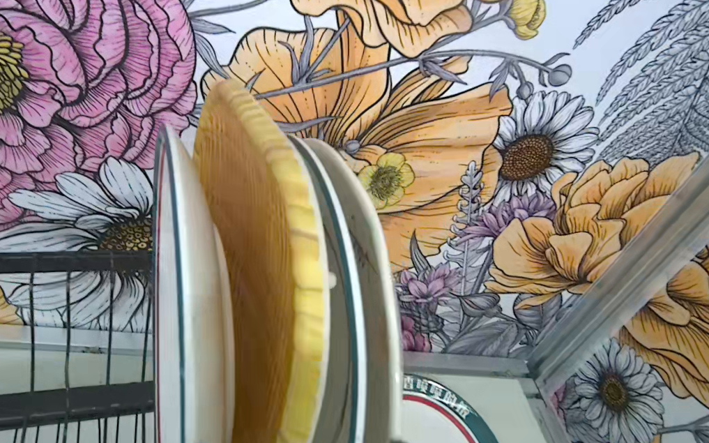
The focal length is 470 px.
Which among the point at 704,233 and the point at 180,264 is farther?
the point at 704,233

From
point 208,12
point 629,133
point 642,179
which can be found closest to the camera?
point 208,12

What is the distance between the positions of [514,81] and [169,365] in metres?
0.378

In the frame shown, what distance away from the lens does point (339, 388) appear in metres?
0.168

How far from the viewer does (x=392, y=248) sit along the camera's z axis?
0.546 meters

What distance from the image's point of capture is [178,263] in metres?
0.164

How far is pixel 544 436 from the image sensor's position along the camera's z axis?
0.643 m

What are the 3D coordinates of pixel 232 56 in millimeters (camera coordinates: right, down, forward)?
(-102, -126, 369)

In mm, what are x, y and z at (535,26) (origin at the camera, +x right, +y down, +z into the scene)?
(147, -153, 407)

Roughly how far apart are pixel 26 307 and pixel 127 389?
0.613ft

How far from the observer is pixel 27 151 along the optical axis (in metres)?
0.380

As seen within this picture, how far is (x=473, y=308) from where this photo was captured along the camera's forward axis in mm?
647

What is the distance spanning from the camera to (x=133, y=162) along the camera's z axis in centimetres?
40.9

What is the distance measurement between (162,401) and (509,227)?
458mm

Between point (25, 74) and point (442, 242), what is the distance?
43.8cm

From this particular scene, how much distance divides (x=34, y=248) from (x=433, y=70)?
16.82 inches

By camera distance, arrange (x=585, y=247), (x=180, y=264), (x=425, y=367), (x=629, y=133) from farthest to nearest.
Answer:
(x=425, y=367)
(x=585, y=247)
(x=629, y=133)
(x=180, y=264)

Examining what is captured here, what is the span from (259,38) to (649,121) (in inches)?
15.20

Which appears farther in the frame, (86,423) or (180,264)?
(86,423)

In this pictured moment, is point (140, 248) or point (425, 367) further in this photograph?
point (425, 367)

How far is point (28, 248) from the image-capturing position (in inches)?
17.62

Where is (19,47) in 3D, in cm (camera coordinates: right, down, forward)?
(-26.1, -12.6, 32.8)

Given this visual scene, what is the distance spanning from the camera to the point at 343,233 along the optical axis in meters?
0.168
